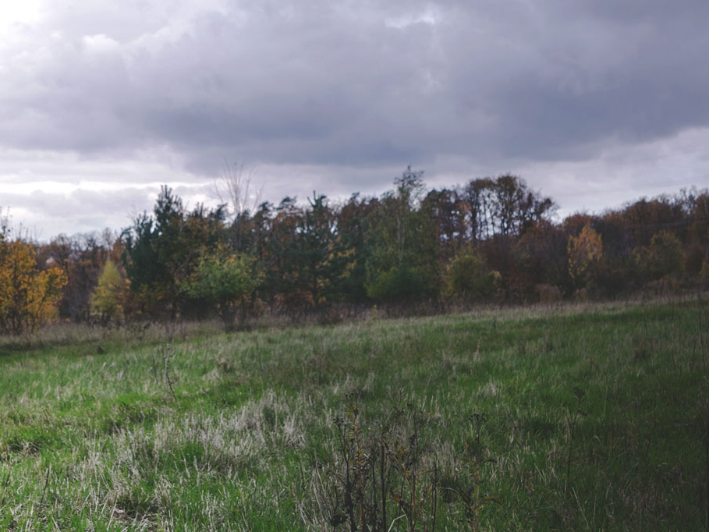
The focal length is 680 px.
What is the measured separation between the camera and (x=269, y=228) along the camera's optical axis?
42.3 metres

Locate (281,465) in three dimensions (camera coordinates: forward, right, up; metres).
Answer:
(4.22, -0.47, -1.20)

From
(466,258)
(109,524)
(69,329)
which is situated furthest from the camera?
(466,258)

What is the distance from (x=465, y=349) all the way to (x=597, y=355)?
2034mm

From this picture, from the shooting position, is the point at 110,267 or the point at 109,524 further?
the point at 110,267

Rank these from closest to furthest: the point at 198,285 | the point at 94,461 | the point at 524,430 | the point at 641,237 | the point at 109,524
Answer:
the point at 109,524 < the point at 94,461 < the point at 524,430 < the point at 198,285 < the point at 641,237

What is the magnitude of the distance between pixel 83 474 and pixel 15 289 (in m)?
21.2

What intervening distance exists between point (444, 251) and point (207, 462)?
4694 centimetres

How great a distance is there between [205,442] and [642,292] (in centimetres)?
2650

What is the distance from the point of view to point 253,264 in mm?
31449

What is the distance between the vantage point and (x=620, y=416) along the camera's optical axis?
19.3 ft

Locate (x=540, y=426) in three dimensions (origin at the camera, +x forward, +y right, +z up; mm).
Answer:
(5748, 1338, -1200)

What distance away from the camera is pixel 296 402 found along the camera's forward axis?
6.17m

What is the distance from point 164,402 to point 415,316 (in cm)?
1902

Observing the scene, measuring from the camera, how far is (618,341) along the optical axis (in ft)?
35.9

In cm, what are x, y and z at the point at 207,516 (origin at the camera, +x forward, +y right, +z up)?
(332, -72, -120)

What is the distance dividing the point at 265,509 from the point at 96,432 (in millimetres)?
2403

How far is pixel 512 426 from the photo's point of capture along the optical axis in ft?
18.2

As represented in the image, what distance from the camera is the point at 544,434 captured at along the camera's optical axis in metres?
5.53

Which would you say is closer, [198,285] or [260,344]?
[260,344]

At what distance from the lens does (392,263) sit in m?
34.6

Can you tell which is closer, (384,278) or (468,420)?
(468,420)

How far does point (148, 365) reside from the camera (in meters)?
9.66
